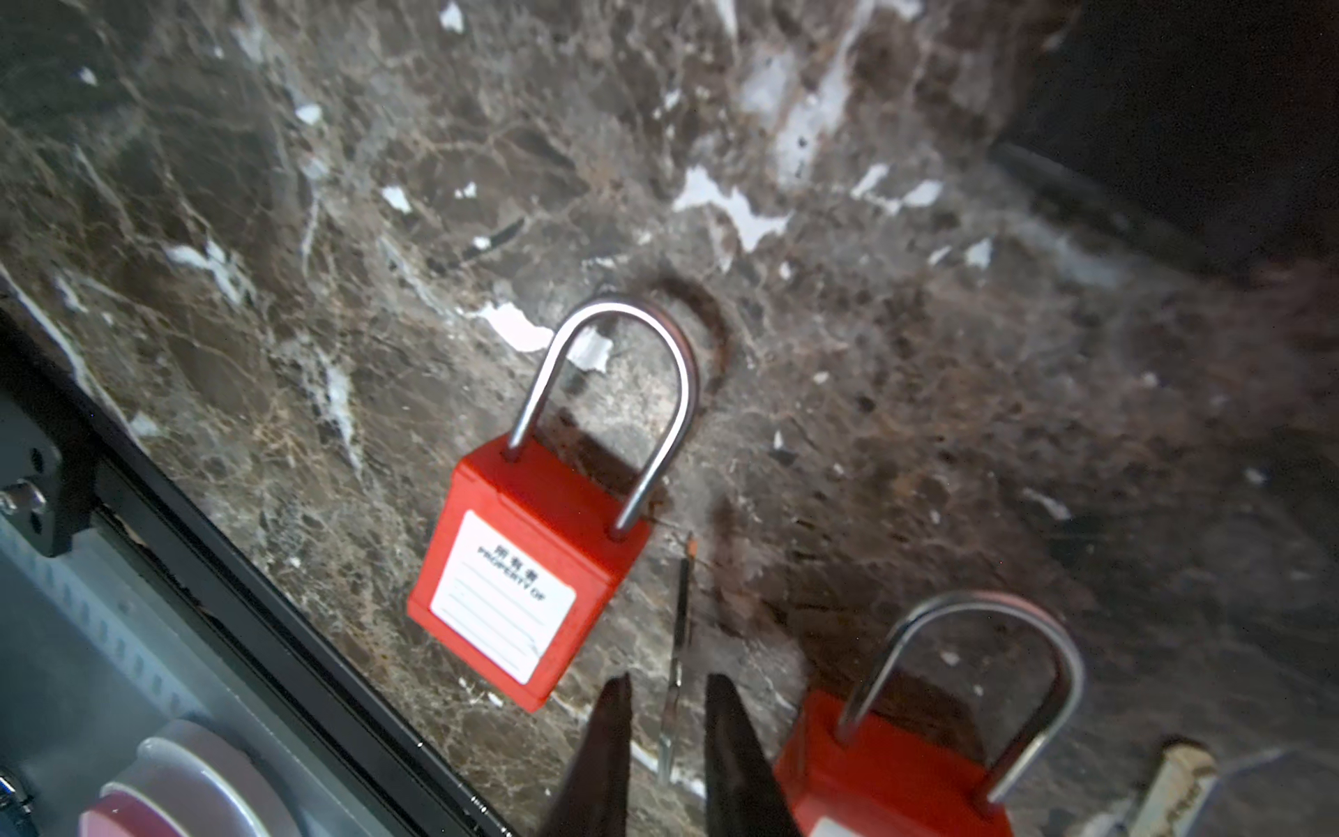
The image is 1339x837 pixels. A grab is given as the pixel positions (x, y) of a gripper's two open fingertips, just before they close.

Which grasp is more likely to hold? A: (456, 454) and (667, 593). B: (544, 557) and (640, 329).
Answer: A

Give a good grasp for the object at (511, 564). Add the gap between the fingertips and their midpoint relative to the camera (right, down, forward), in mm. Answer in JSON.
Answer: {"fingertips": [[462, 410], [688, 578]], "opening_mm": 61, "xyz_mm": [-20, 13, 104]}

